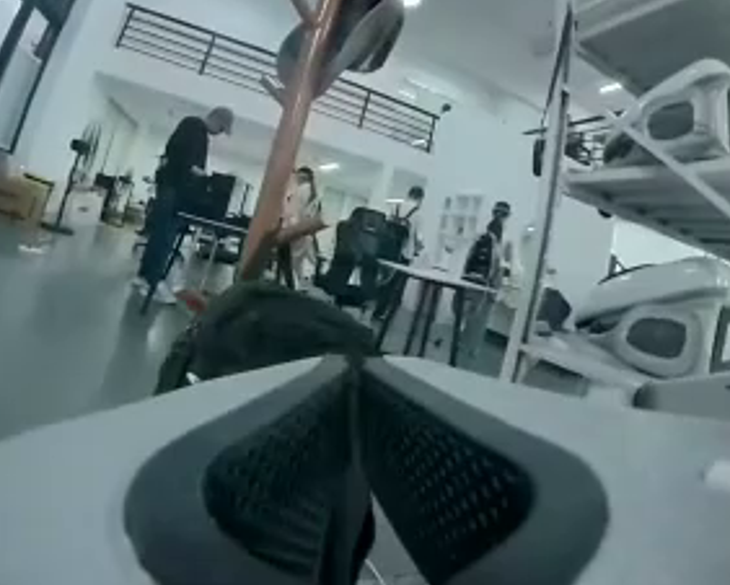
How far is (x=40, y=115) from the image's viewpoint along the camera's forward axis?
3.758m

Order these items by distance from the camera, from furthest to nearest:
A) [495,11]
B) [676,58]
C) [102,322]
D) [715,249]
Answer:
[495,11] → [102,322] → [715,249] → [676,58]

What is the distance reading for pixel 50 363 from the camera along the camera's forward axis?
5.125 feet

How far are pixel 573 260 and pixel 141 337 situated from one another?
13.797ft

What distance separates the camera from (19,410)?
3.929 feet

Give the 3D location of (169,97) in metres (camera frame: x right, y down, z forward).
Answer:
(-3.149, -2.938, 5.229)

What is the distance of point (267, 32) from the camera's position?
5.416 m

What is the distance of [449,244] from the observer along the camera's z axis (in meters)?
5.522

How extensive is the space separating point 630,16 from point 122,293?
339.2 cm

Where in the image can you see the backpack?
[267,327]

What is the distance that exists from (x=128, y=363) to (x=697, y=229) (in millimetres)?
2533

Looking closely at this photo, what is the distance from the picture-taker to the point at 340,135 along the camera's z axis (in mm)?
6217

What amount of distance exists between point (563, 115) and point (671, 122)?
0.315 meters

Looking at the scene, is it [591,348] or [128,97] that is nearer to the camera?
[591,348]

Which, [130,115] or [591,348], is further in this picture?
[130,115]

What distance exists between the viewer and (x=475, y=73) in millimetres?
6764

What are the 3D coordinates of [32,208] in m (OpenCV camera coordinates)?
(-3.690, -0.688, 3.509)

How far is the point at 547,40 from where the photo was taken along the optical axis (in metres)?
5.332

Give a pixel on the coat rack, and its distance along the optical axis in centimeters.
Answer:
[293,135], 43.9 centimeters
